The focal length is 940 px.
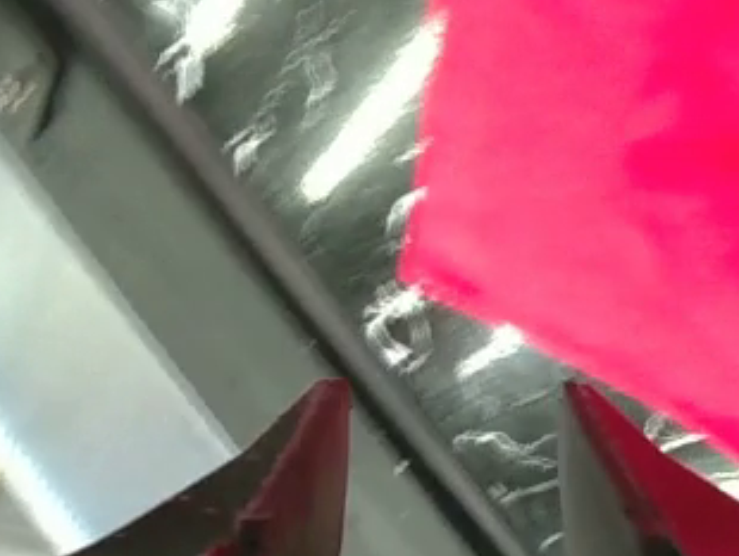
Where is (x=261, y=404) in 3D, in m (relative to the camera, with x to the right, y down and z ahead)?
(-0.049, 0.058, 0.436)

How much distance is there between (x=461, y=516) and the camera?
0.37 metres

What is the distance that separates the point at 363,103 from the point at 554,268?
7.9 cm

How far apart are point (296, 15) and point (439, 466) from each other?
0.18 meters

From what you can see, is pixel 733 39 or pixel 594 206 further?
pixel 594 206

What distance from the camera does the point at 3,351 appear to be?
0.65 m

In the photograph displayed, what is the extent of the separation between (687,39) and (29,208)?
1.272 feet

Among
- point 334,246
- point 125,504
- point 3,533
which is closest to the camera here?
point 334,246

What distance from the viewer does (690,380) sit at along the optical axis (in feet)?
0.82

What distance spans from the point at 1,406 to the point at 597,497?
686 millimetres

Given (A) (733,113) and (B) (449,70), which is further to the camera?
(B) (449,70)

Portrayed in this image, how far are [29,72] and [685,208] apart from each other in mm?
319

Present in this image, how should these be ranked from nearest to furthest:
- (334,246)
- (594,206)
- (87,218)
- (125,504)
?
(594,206)
(334,246)
(87,218)
(125,504)

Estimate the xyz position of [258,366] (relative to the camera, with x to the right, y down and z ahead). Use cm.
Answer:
(-4.8, 3.9, 42.0)

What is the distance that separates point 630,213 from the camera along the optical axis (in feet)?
0.76

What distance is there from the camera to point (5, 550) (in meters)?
0.98

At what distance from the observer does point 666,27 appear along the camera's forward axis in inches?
7.97

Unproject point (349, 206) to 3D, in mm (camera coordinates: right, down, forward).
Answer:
(-6, -25, 322)

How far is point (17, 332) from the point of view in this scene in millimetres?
612

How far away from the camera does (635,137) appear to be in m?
0.22

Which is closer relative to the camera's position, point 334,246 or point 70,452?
point 334,246

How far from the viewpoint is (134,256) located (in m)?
0.45

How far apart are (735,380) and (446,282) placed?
97 millimetres
